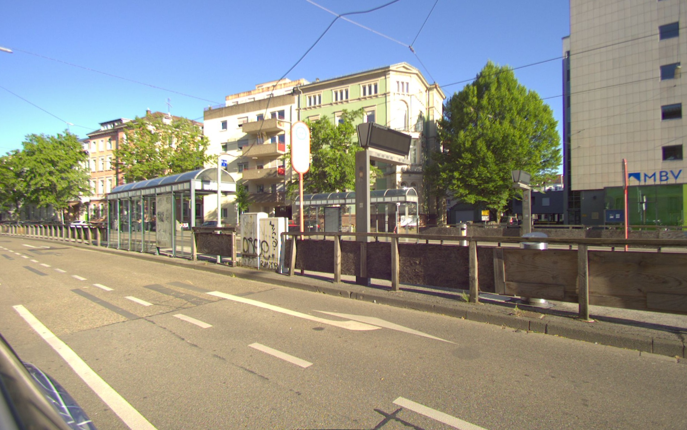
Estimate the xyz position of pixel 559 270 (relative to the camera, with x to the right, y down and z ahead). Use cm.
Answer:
(298, 74, 480)

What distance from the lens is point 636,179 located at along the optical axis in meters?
30.7

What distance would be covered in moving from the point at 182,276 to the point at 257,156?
113 ft

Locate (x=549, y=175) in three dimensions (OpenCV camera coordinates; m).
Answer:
(19.58, -3.44, 33.15)

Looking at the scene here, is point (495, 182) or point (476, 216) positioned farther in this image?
point (476, 216)

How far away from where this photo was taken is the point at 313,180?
3224cm

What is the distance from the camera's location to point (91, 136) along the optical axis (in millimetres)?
59816

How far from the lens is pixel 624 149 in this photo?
31215 mm

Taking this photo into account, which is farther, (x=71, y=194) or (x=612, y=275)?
(x=71, y=194)

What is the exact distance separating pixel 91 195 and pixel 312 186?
4368cm

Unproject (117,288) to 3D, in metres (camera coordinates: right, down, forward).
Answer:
(-4.81, 1.58, 7.78)

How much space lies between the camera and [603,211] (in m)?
32.4

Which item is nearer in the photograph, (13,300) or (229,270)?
(13,300)

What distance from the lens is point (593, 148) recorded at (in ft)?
107

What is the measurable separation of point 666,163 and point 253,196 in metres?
39.0

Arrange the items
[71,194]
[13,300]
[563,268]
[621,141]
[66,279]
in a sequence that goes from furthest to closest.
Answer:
[71,194]
[621,141]
[66,279]
[13,300]
[563,268]

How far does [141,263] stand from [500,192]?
91.1 ft

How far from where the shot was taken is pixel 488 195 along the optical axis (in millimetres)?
32866

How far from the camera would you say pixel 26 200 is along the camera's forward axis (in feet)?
201

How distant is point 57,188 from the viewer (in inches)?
2083

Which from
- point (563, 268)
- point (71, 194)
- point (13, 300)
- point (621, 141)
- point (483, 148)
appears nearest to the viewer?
point (563, 268)

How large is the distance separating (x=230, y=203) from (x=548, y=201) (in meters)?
54.7

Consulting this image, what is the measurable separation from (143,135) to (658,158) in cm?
5129
